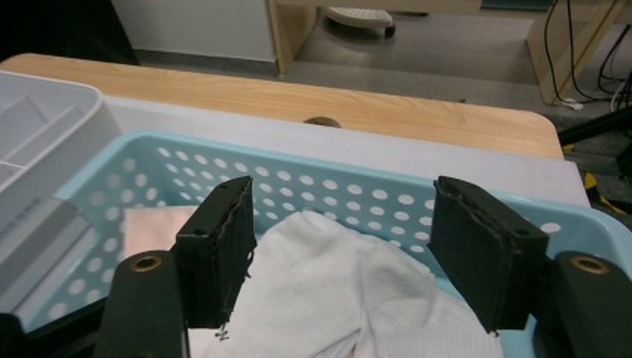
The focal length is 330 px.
Which is further off, the pink cloth at (154, 230) or the counter at (224, 118)? Answer in a sentence.
Measured from the camera, the farther of the pink cloth at (154, 230) and the counter at (224, 118) is the counter.
Which is further off, the spot at (130, 230) or the spot at (561, 96)? Answer in a sentence.
Measured from the camera, the farther of the spot at (130, 230) and the spot at (561, 96) is the spot at (561, 96).
Which is further off, the spot at (23, 102) or the blue perforated basket at (358, 191)? Answer in a sentence.
Measured from the camera, the farther of the spot at (23, 102) and the blue perforated basket at (358, 191) is the spot at (23, 102).
Which is further off, the white cloth at (336, 294) or the spot at (359, 79)? Answer in a sentence.
Measured from the camera, the farther of the white cloth at (336, 294) and the spot at (359, 79) is the spot at (359, 79).
Which is further off, the spot at (349, 78) or the spot at (617, 197)? Answer in a sentence.
Measured from the camera, the farther of the spot at (349, 78) and the spot at (617, 197) is the spot at (349, 78).
